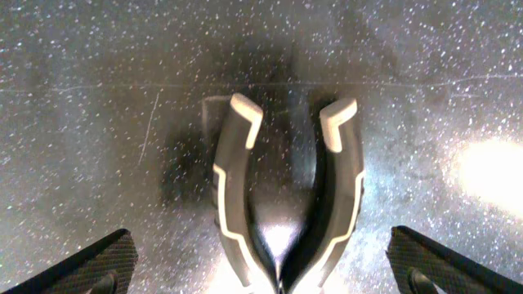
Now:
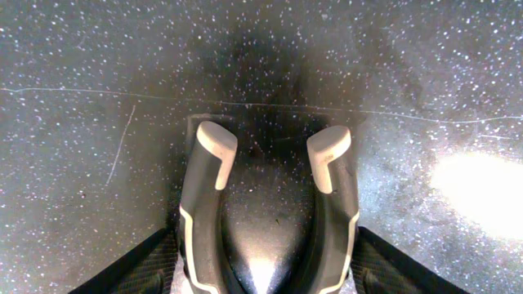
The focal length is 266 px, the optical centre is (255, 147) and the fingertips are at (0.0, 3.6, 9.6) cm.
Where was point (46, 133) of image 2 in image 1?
[89, 123]
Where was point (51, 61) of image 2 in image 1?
[91, 63]
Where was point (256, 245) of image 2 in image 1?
[267, 209]
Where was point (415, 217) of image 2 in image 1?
[405, 173]
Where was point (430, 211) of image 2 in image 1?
[417, 166]
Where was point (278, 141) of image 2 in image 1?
[278, 114]
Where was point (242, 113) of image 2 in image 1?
[246, 93]
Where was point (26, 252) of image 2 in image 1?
[77, 227]
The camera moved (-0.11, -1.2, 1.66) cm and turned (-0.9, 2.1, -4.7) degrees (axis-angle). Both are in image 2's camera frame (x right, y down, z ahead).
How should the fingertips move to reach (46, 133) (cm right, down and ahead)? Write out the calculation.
In image 1: (89, 123)
Lens distortion: small
Corrected for the turn = (89, 123) rotated by (0.9, -2.1, 4.7) degrees = (78, 104)
Shift in x = 78 - 46 = 32 px
Pixels from centre = 78 - 255 = -177 px
Depth = (focal length · move right - pixels from centre · move ahead) / shift = (266 · (-0.11) - (-177) · 1.66) / 32 = (-29.26 - (-293.82)) / 32 = 264.56 / 32 = 8.3 cm
Right of the camera = (x - centre x) · depth / focal length = (46 - 255) · 8.3 / 266 = -6.5 cm
Down from the camera = (y - centre y) · depth / focal length = (133 - 147) · 8.3 / 266 = -0.4 cm
From the fingertips = (right, down, depth) - fingertips = (-6.5, -0.4, 8.3) - (0.0, 3.6, 9.6) = (-6.5, -4.0, -1.3) cm
Between the fingers? no
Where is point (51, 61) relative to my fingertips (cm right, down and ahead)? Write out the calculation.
In image 1: (91, 63)
Lens distortion: small
Corrected for the turn = (91, 63) rotated by (0.9, -2.1, 4.7) degrees = (84, 42)
Shift in x = 84 - 51 = 33 px
Pixels from centre = 84 - 255 = -171 px
Depth = (focal length · move right - pixels from centre · move ahead) / shift = (266 · (-0.11) - (-171) · 1.66) / 33 = (-29.26 - (-283.86)) / 33 = 254.6 / 33 = 7.7 cm
Right of the camera = (x - centre x) · depth / focal length = (51 - 255) · 7.7 / 266 = -5.9 cm
Down from the camera = (y - centre y) · depth / focal length = (61 - 147) · 7.7 / 266 = -2.5 cm
From the fingertips = (right, down, depth) - fingertips = (-5.9, -2.5, 7.7) - (0.0, 3.6, 9.6) = (-5.9, -6.1, -1.9) cm
Between the fingers? no
